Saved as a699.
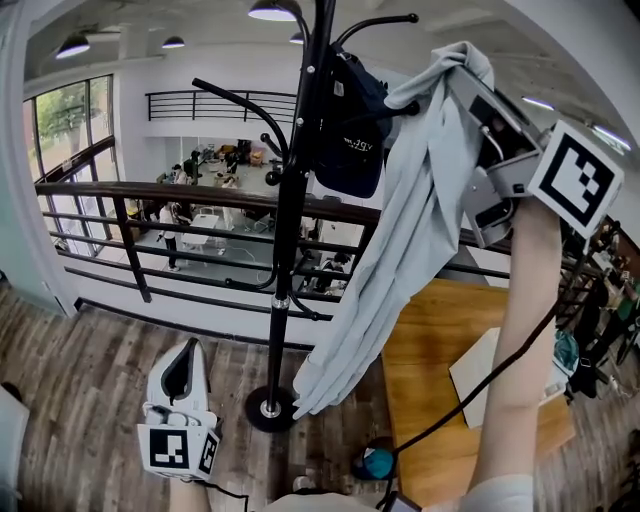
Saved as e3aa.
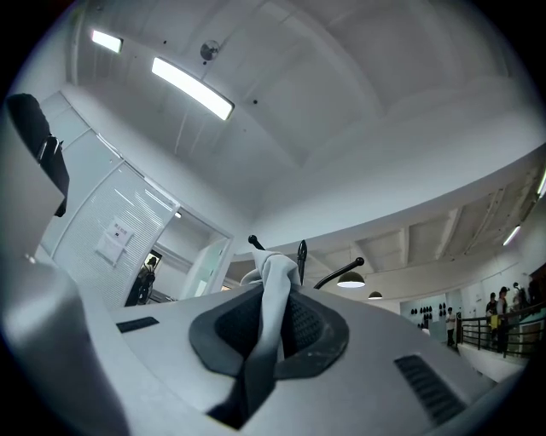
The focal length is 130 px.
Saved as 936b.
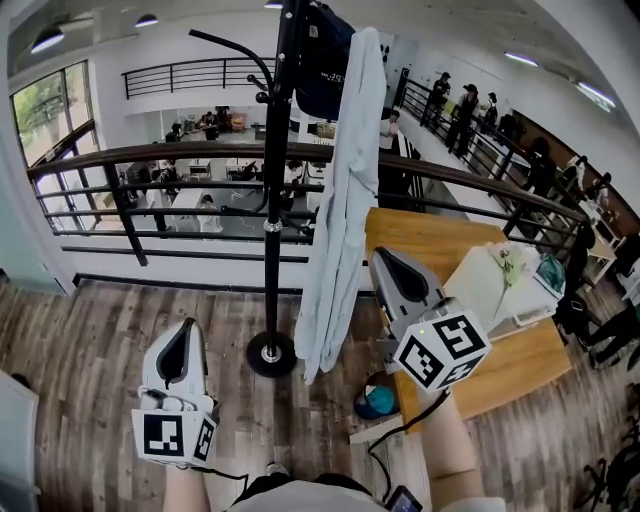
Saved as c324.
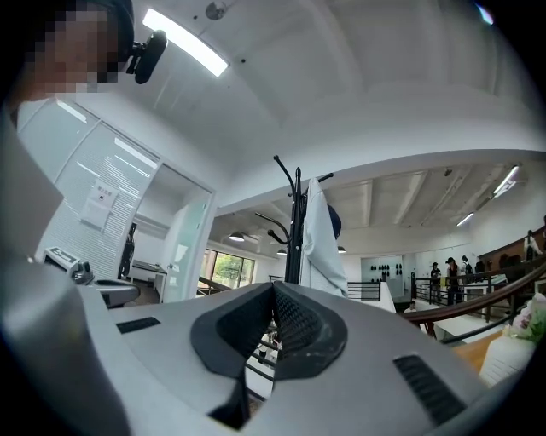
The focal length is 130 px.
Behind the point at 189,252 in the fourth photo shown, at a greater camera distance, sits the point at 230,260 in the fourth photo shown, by 4.0 m.
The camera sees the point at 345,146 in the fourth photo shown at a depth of 1.1 m.
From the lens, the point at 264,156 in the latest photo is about 1.9 m away.
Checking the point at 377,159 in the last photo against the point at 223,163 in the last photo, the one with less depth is the point at 377,159 in the last photo.
